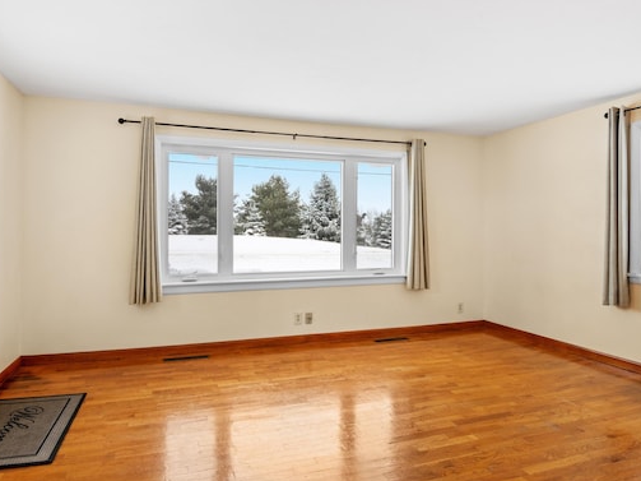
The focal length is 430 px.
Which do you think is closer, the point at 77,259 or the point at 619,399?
the point at 619,399

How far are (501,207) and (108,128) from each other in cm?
458

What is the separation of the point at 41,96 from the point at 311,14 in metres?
2.91

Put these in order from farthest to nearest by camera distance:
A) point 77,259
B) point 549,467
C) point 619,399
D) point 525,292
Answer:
point 525,292 > point 77,259 > point 619,399 > point 549,467

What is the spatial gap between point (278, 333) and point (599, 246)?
337 centimetres

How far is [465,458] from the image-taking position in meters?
2.41

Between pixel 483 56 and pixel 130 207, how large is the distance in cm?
338

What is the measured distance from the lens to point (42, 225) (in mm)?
3977

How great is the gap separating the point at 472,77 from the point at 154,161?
2977 mm

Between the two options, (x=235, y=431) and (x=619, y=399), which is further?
(x=619, y=399)

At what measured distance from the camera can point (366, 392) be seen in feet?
11.1

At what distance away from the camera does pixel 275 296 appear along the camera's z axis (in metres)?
4.76

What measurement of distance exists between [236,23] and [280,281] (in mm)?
2783

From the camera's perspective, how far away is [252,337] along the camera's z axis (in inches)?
184

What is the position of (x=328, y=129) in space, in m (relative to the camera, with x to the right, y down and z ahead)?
(0.08, -1.28, 4.98)

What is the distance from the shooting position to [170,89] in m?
3.77

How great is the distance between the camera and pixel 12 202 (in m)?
3.65

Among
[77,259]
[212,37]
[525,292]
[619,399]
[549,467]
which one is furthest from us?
[525,292]

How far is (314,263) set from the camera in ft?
16.7

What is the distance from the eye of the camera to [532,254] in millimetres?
5066

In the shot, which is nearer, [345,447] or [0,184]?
[345,447]

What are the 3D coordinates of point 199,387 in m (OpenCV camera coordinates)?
(-0.97, 1.18, 3.46)

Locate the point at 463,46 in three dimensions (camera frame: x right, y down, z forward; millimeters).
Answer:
(964, -1313, 2951)
